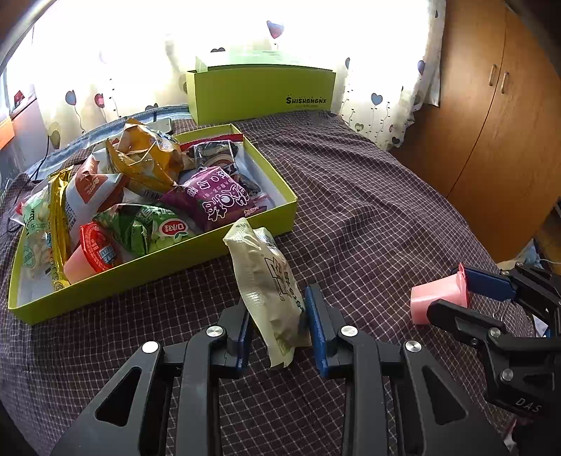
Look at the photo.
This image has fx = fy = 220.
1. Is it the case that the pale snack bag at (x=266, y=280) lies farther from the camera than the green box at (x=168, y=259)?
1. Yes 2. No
2
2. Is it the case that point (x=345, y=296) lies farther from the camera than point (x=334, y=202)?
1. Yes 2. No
2
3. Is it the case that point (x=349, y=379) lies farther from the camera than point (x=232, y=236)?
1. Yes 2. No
2
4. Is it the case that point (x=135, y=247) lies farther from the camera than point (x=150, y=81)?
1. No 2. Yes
1
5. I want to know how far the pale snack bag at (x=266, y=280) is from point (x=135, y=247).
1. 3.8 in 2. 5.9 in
1
